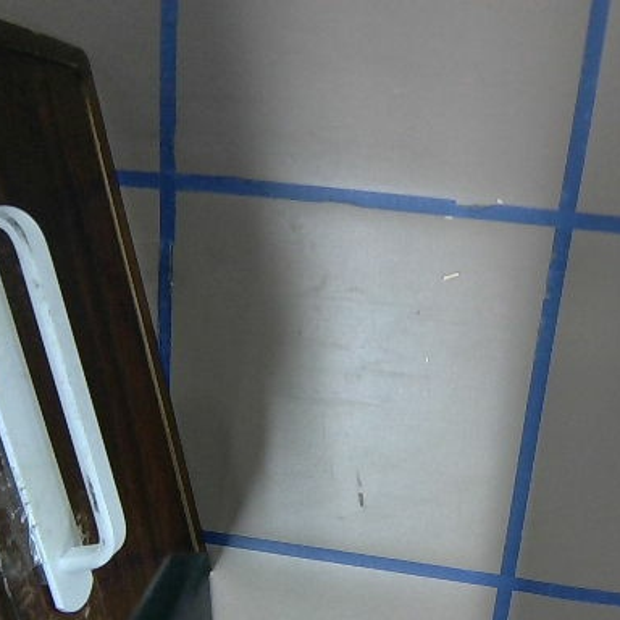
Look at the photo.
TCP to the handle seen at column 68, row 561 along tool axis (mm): 166
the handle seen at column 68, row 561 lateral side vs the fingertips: left
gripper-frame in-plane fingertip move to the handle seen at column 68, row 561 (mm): 156 left, then 77 down
